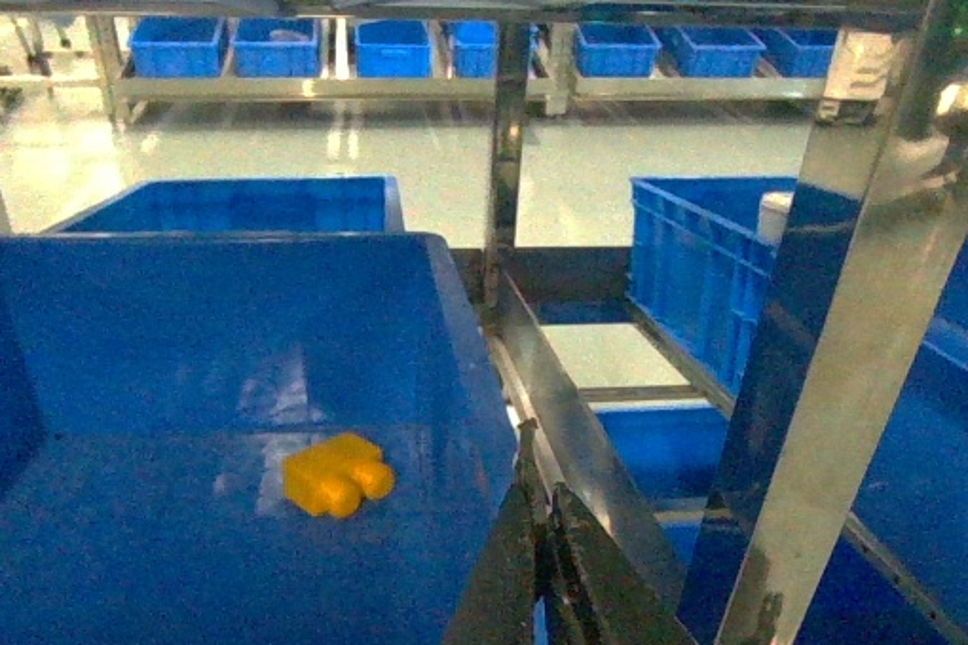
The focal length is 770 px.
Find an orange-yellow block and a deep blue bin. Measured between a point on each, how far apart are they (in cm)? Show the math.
Orange-yellow block: at (342, 469), depth ≈ 54.6 cm
Deep blue bin: at (219, 203), depth ≈ 100.7 cm
Gap across the image ≈ 36.6 cm
Depth gap = 100.7 − 54.6 = 46.1 cm
Total distance = √(gap across the image² + depth gap²) = √(36.6² + 46.1²) = 58.9 cm
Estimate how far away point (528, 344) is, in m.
0.880
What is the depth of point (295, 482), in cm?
54.5
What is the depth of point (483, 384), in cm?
36.8
